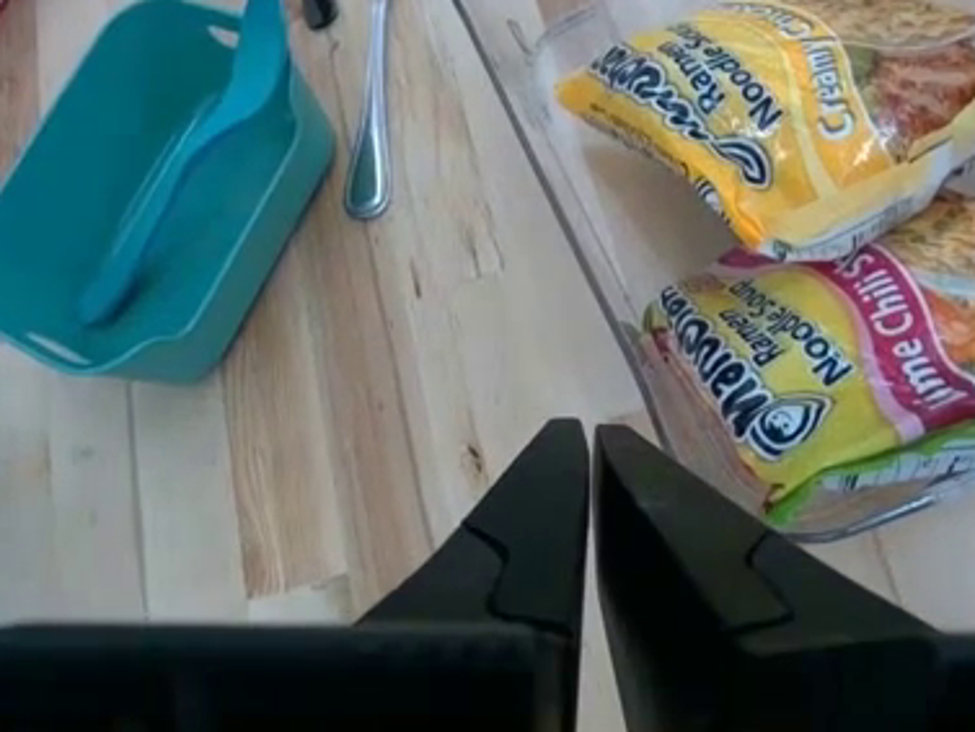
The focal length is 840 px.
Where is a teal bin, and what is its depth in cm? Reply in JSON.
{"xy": [153, 78], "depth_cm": 37.8}
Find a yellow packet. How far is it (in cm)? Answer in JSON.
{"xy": [831, 91], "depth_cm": 23.8}
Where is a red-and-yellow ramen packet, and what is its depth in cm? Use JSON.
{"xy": [906, 363], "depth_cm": 20.0}
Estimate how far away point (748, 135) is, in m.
0.243
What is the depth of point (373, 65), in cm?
38.7
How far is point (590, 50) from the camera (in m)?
0.359
